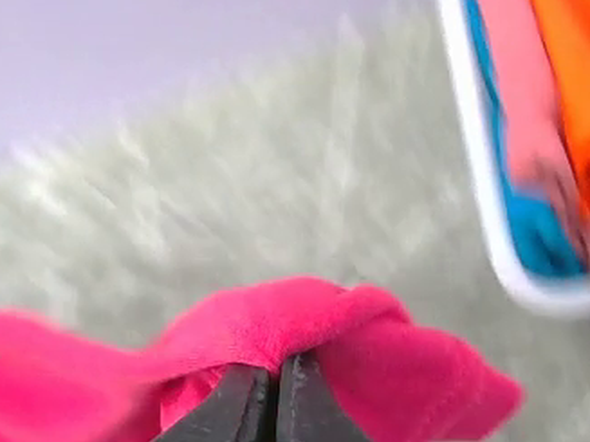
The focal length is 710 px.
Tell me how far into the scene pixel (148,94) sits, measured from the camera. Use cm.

71.5 centimetres

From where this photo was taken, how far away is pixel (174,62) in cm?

68.6 centimetres

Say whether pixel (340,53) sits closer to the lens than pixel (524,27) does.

Nope

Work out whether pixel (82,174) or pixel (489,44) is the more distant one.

Pixel (82,174)

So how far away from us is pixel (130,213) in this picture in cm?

66.9 centimetres

